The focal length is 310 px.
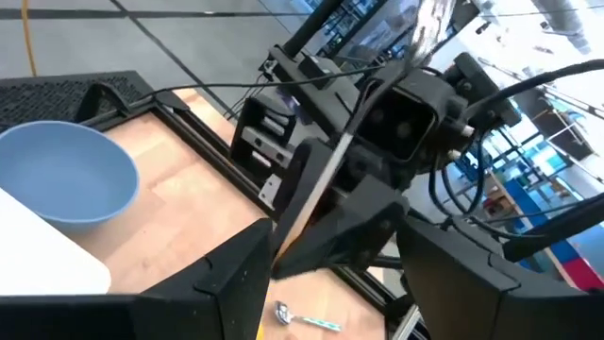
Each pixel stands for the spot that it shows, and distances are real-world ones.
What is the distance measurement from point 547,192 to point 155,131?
4710 mm

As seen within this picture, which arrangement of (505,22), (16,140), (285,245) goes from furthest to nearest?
(505,22), (16,140), (285,245)

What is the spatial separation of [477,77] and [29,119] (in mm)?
928

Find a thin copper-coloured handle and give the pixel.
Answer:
(323,183)

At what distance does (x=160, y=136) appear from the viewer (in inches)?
23.57

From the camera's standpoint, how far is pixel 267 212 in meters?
0.681

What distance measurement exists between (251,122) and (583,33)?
4.721 meters

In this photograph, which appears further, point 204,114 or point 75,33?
point 75,33

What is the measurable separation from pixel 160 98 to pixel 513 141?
4967 millimetres

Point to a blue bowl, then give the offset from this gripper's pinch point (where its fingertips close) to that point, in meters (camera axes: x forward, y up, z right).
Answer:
(61,179), offset (0.292, 0.010, -0.332)

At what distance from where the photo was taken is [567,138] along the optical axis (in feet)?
12.973

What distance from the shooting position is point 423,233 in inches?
3.48

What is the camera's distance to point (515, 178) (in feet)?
13.573

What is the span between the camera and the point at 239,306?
71mm

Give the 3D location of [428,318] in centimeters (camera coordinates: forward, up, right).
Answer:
(8.5, -4.1, 3.5)

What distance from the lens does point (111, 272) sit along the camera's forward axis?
39.3 centimetres

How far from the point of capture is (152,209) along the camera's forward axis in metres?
0.490

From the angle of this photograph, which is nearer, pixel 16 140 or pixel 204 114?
pixel 16 140

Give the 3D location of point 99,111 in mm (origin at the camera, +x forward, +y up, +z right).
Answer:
(542, 109, -366)
